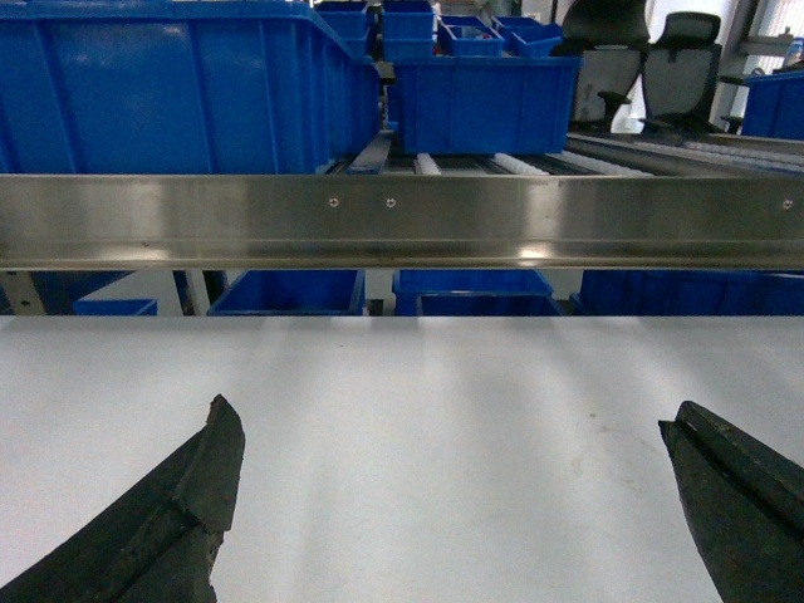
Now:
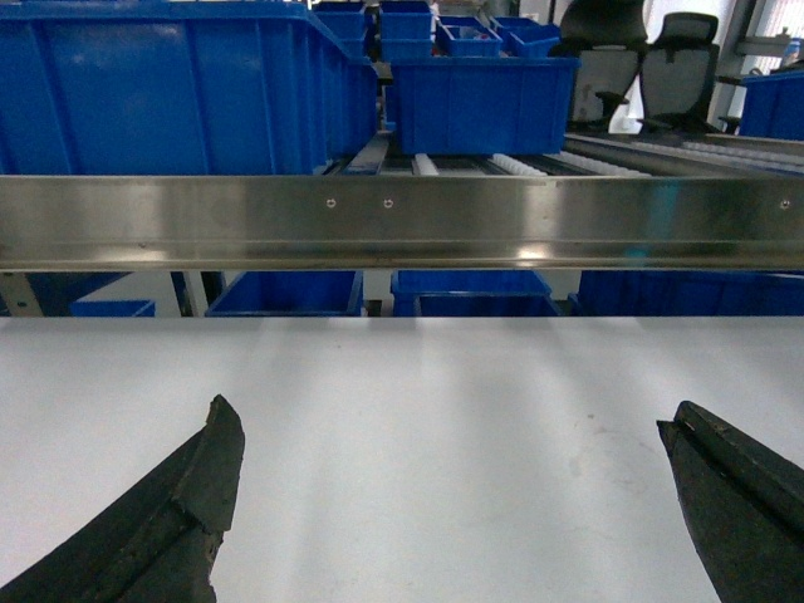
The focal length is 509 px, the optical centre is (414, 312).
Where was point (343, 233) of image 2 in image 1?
[345, 232]
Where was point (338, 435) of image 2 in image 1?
[340, 434]
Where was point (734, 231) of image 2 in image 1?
[736, 231]
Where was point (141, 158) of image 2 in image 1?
[144, 158]
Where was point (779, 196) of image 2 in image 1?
[781, 196]
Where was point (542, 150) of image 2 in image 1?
[544, 149]
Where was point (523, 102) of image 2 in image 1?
[525, 101]
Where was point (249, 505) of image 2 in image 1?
[251, 503]
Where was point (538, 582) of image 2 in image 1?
[540, 580]
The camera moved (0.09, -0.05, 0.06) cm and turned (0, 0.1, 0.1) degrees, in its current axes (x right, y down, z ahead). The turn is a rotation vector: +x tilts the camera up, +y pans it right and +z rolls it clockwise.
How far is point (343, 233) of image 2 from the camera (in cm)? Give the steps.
In image 1: (345, 232)
Lens distortion: small
Without the rotation = (345, 232) rotated by (0, -0.1, -0.1) degrees = (344, 232)
Parallax in x = 344 - 343 = 1 px, too small to triangulate
Depth by eye ~ 52.0 cm
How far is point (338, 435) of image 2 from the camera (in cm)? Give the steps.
In image 1: (340, 434)
Lens distortion: small
Without the rotation = (340, 434) rotated by (0, -0.1, -0.1) degrees = (339, 434)
Parallax in x = 339 - 338 = 1 px, too small to triangulate
Depth by eye ~ 44.5 cm
